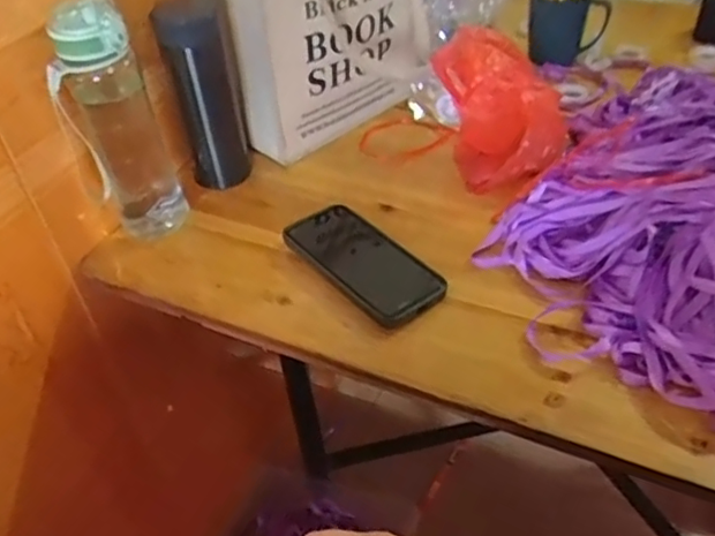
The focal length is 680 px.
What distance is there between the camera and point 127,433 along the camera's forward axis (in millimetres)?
843

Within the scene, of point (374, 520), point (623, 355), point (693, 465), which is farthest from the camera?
point (374, 520)

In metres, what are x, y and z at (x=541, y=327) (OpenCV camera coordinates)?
(0.158, 0.052, 0.576)

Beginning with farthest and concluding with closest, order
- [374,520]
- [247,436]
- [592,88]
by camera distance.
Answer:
1. [374,520]
2. [247,436]
3. [592,88]

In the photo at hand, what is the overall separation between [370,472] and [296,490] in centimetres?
13.5

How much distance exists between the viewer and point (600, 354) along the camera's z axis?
0.54 meters

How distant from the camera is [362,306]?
23.45 inches

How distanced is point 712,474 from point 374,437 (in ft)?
3.12

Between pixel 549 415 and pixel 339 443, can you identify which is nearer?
pixel 549 415

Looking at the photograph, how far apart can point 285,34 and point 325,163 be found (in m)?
0.15

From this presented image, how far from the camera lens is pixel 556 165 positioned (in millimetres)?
670

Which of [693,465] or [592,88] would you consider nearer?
[693,465]

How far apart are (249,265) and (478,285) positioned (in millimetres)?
221

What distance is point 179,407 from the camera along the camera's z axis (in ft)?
3.00

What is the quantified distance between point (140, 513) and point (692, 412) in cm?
69.8

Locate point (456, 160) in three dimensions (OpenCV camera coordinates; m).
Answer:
(0.112, -0.122, 0.762)

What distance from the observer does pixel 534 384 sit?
53.2 cm

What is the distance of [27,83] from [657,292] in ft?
1.83

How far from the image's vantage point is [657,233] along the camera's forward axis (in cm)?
55.4

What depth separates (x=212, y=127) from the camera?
72.1 cm

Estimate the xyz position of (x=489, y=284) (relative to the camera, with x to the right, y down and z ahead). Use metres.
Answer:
(0.120, 0.015, 0.610)

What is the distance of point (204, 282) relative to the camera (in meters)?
0.65

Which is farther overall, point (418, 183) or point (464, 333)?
point (418, 183)
